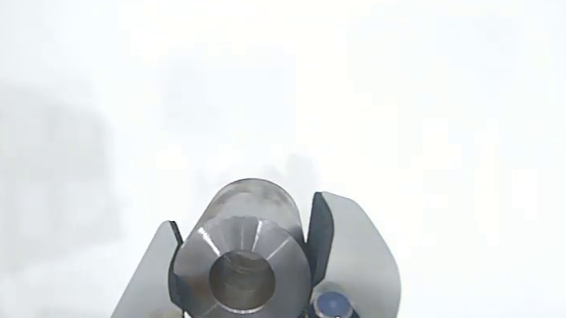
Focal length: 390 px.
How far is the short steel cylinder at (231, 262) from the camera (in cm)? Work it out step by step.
Physical size ≈ 3.4 cm
Endpoints: (172, 274), (303, 249)
Size in pixels = √((303 − 172)² + (274 − 249)²) = 133 px
Distance from the camera = focal length × physical size ÷ size in pixels = 390 × 3.4 ÷ 133 = 10.0 cm
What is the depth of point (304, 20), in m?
0.181
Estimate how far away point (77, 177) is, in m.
0.208
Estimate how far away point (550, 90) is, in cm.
17.4
